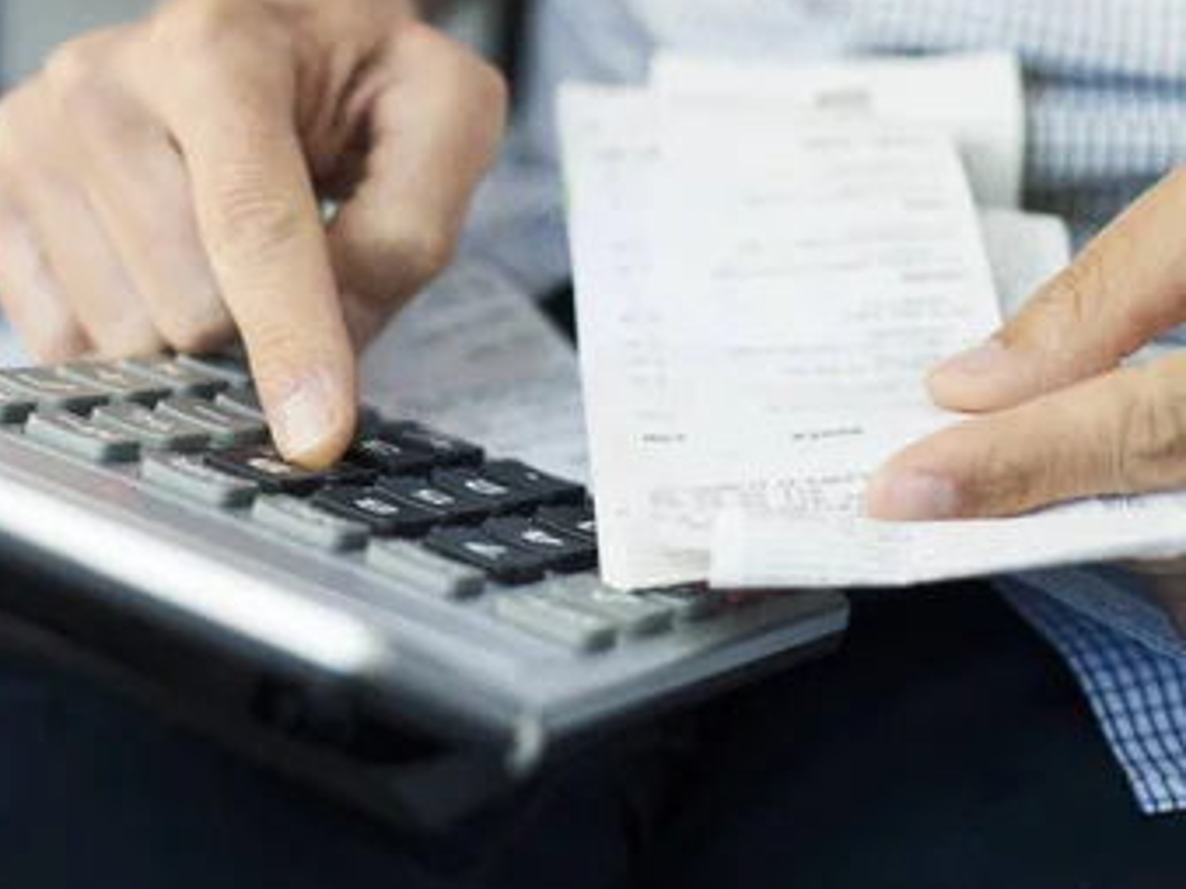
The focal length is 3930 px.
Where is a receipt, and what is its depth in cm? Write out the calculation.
Position in the image: (753, 306)
Edge pixels: (613, 582), (855, 117)
Span in the image = sqrt((855 - 613)^2 + (582 - 117)^2) = 524 px
Physical span: about 10.5 cm
Distance from the camera = focal length * physical span / span in the image = 3930 * 10.5 / 524 = 78.8 cm
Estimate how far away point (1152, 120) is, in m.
0.865
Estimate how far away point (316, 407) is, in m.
0.741
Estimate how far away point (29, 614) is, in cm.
68.0
